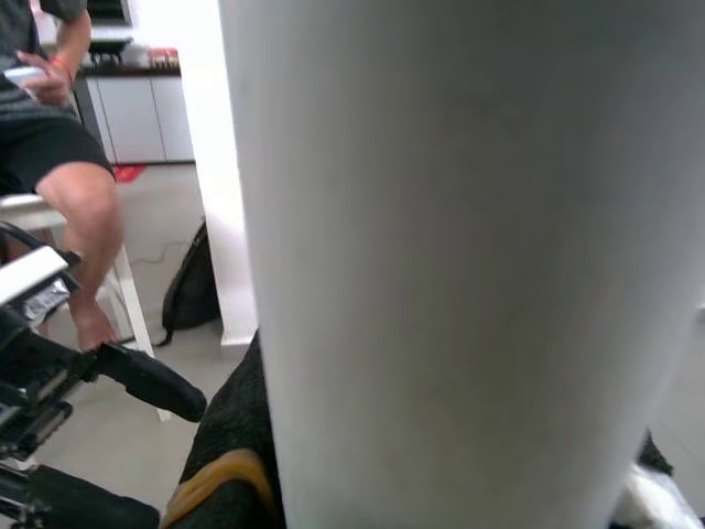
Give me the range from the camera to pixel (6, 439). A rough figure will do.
7 inches.
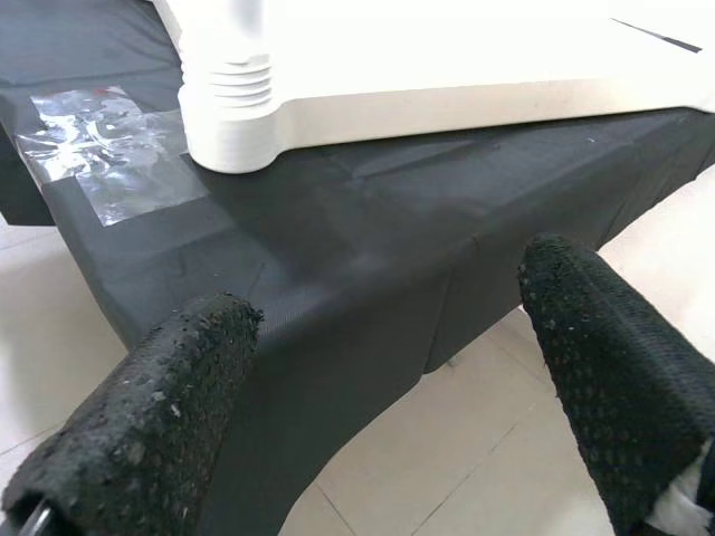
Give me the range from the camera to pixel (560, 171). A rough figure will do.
13 inches.
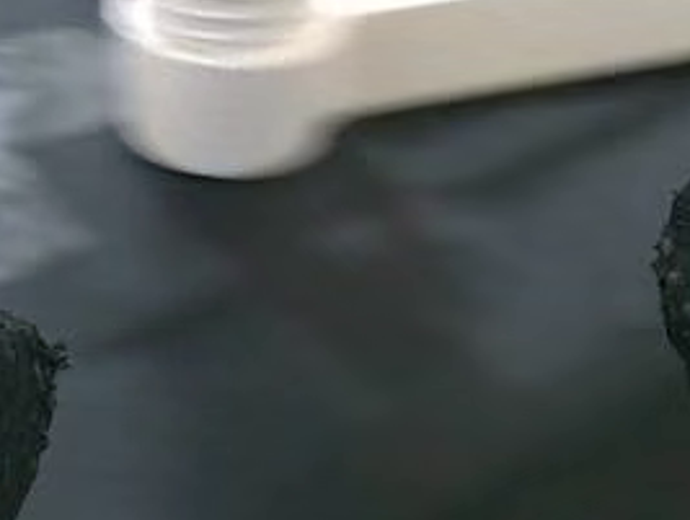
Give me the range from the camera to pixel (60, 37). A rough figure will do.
13 inches.
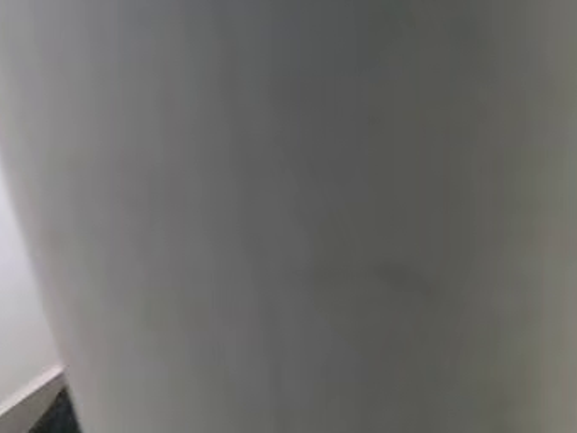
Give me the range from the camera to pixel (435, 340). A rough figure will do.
2 inches.
